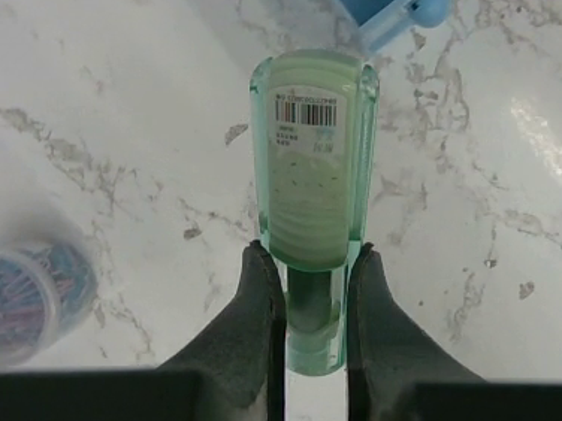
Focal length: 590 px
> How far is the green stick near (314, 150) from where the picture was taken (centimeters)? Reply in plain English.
The camera sees the green stick near (314, 150) at a depth of 12.2 centimeters.
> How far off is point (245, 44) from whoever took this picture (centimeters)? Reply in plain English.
The estimated depth of point (245, 44) from the camera is 32.3 centimeters.
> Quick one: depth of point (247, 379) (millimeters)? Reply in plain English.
The distance between the lens and point (247, 379) is 73 millimeters.
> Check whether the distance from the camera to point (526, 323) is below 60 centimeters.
Yes.
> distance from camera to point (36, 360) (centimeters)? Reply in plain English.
Point (36, 360) has a depth from the camera of 35.5 centimeters.
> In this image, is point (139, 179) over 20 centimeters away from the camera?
Yes.
